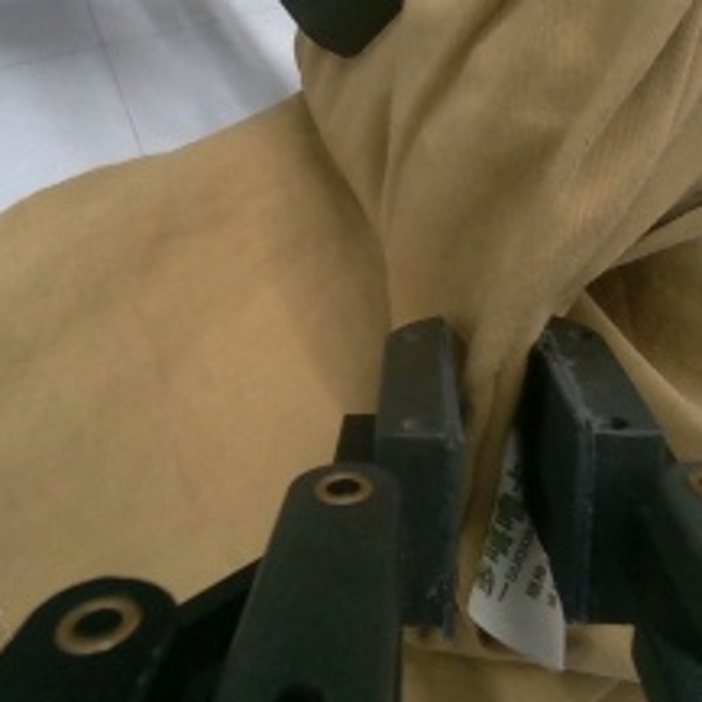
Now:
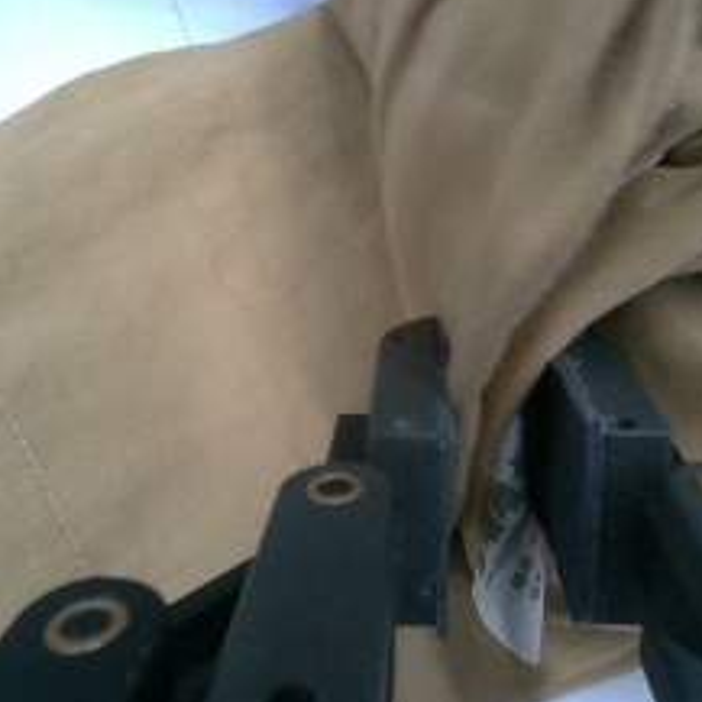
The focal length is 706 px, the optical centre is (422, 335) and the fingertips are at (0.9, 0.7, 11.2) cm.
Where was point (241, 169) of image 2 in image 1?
[185, 275]
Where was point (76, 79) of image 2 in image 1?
[29, 196]
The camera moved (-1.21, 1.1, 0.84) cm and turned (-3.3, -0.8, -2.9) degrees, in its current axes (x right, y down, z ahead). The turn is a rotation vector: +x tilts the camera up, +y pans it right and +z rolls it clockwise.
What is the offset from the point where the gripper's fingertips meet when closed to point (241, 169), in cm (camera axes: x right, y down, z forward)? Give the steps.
Same point in image 1: (185, 275)
Lens distortion: small
With the camera's turn undone = (185, 275) rotated by (3.3, 0.8, 2.9) degrees = (199, 222)
Shift in y = 222 − 169 = 53 px
Pixels from centre = 222 − 335 = -113 px
Depth = (focal length × move down − pixels from centre × move ahead) ÷ shift = (706 × 1.1 − (-113) × 0.84) ÷ 53 = (776.6 − (-94.92)) ÷ 53 = 871.52 ÷ 53 = 16.4 cm
Right of the camera = (x − centre x) × depth ÷ focal length = (241 − 422) × 16.4 ÷ 706 = -4.2 cm
Down from the camera = (y − centre y) × depth ÷ focal length = (169 − 335) × 16.4 ÷ 706 = -3.9 cm
Offset = (right, down, depth) − fingertips = (-4.2, -3.9, 16.4) − (0.9, 0.7, 11.2) = (-5.1, -4.6, 5.2) cm
Is that point where the fingertips would close? no
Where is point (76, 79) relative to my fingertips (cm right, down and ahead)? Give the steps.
Same point in image 1: (29, 196)
Lens distortion: small
With the camera's turn undone = (29, 196) rotated by (3.3, 0.8, 2.9) degrees = (45, 135)
Shift in y = 135 − 79 = 56 px
Pixels from centre = 135 − 335 = -200 px
Depth = (focal length × move down − pixels from centre × move ahead) ÷ shift = (706 × 1.1 − (-200) × 0.84) ÷ 56 = (776.6 − (-168)) ÷ 56 = 944.6 ÷ 56 = 16.9 cm
Right of the camera = (x − centre x) × depth ÷ focal length = (76 − 422) × 16.9 ÷ 706 = -8.3 cm
Down from the camera = (y − centre y) × depth ÷ focal length = (79 − 335) × 16.9 ÷ 706 = -6.1 cm
Offset = (right, down, depth) − fingertips = (-8.3, -6.1, 16.9) − (0.9, 0.7, 11.2) = (-9.2, -6.8, 5.7) cm
Is that point where the fingertips would close? no
